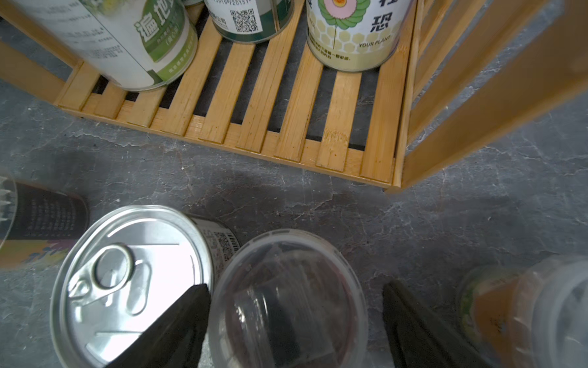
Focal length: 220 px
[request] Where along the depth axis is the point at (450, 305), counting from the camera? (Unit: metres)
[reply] 0.149
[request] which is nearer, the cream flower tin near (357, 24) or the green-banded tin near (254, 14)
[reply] cream flower tin
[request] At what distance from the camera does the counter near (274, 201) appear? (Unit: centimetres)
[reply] 17.5
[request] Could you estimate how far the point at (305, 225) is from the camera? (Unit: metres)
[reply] 0.169
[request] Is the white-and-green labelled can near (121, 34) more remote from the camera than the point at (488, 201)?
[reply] no
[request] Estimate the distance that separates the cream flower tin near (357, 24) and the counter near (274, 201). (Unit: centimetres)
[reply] 12.5
